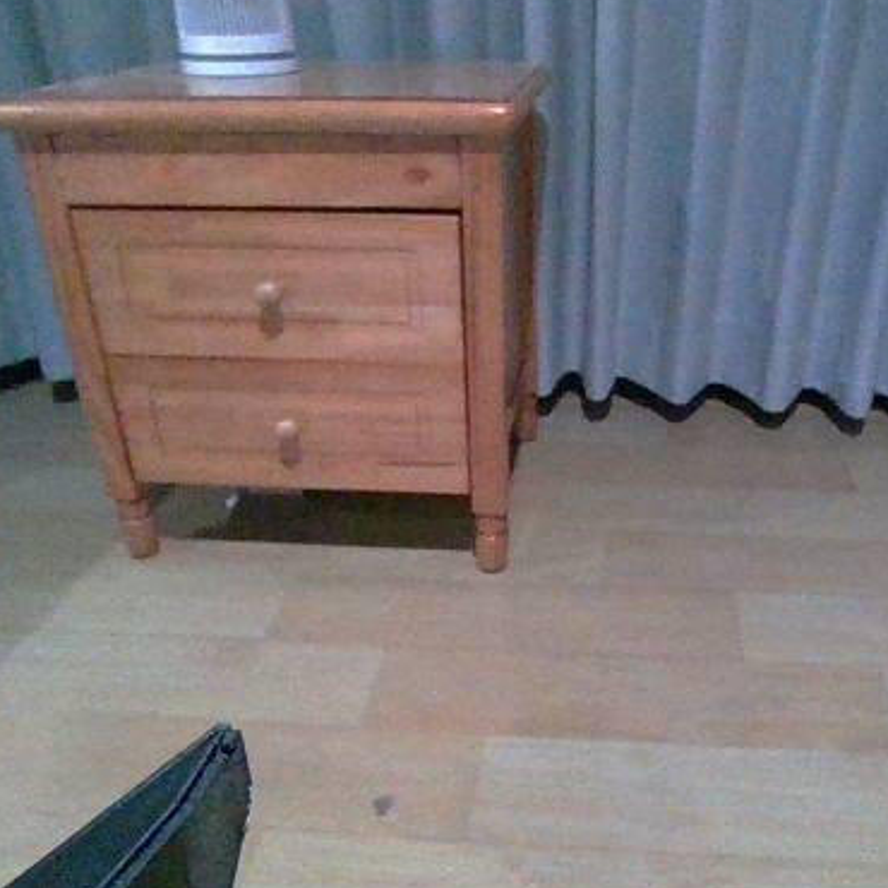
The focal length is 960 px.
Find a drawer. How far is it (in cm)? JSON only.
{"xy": [186, 284], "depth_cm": 90.6}
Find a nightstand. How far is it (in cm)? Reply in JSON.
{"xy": [294, 260], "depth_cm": 88.8}
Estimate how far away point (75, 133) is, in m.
0.851
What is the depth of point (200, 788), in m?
0.089
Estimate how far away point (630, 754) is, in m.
0.877
